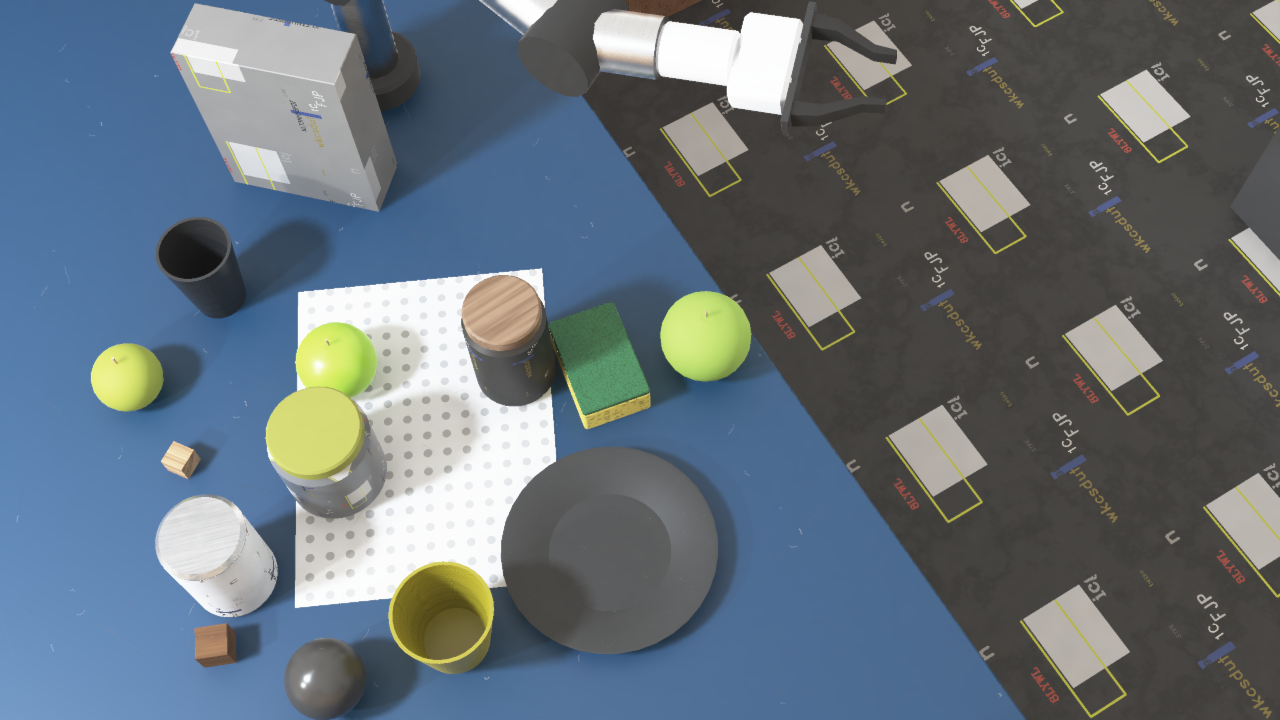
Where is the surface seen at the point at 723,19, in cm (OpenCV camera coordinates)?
(13.2, -53.8, 231.8)

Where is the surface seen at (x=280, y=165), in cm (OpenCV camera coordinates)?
(-34.7, -18.8, 141.7)

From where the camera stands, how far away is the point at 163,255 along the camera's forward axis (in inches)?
52.83

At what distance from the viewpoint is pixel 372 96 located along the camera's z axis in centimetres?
136.3

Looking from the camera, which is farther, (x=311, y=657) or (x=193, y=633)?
(x=193, y=633)

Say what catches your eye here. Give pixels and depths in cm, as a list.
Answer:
- sponge [599,365]: 132.7 cm
- block [180,460]: 131.4 cm

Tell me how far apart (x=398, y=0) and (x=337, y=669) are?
74.2 centimetres

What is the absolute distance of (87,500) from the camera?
1323 mm

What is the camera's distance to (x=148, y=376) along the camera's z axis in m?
1.327

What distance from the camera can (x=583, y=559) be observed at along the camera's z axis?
1.279 metres

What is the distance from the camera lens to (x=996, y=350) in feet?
6.708

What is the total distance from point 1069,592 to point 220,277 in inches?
45.17

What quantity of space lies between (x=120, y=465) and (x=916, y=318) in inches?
45.01

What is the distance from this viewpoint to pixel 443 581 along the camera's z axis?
4.012 feet

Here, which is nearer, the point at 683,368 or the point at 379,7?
the point at 683,368

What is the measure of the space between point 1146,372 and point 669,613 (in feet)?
3.433

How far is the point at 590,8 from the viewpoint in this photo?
1119 mm

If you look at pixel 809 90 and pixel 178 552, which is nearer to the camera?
pixel 178 552
